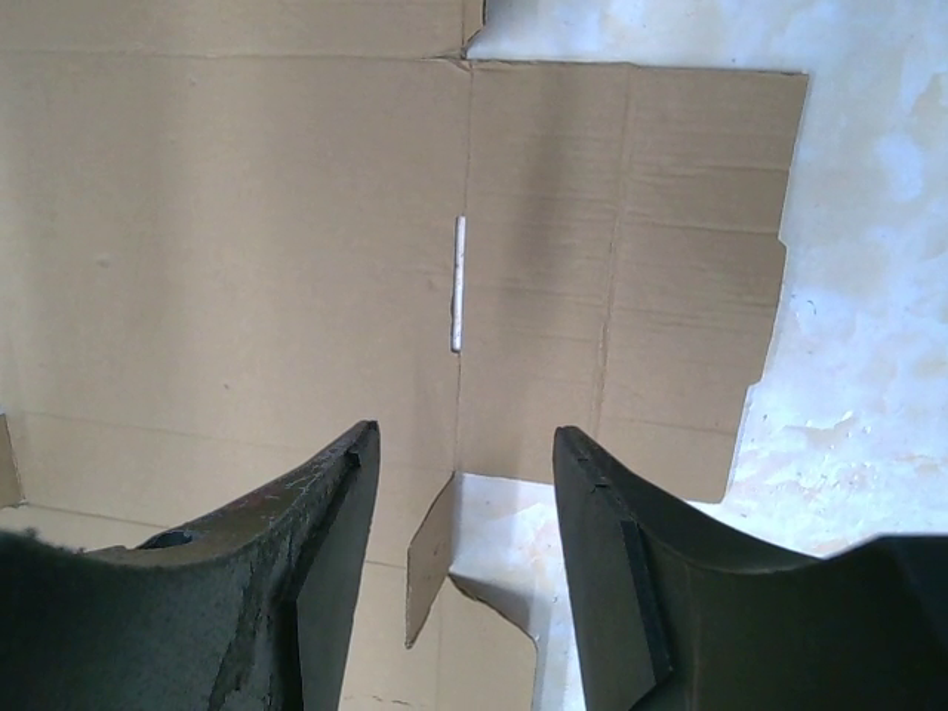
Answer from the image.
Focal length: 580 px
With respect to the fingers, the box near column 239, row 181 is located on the left.
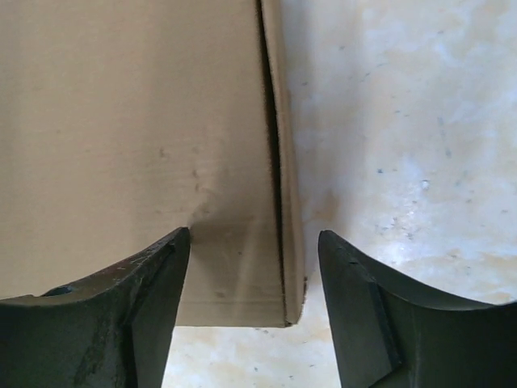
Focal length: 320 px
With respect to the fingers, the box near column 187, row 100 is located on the left.
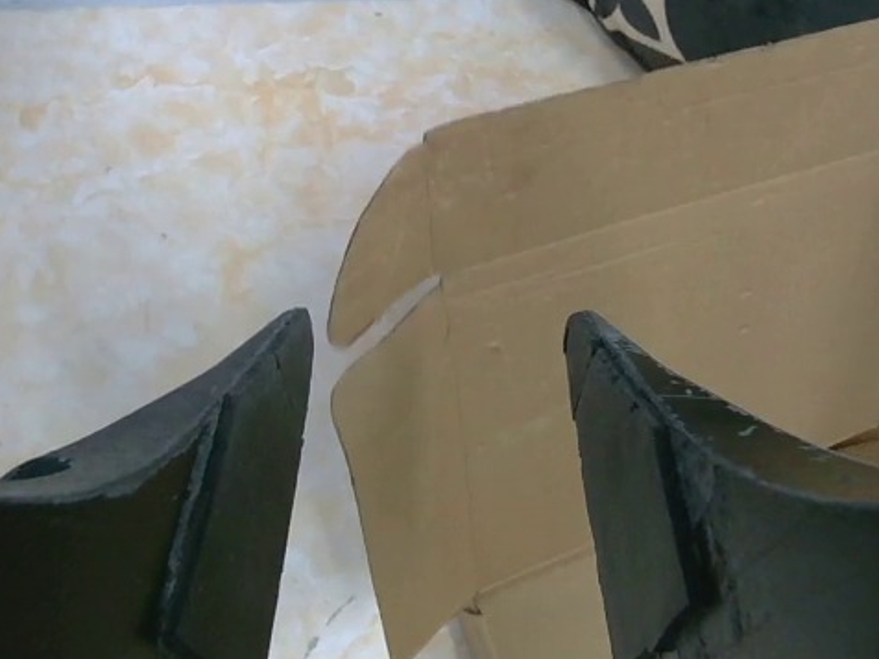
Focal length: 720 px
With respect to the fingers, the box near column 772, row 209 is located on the right.
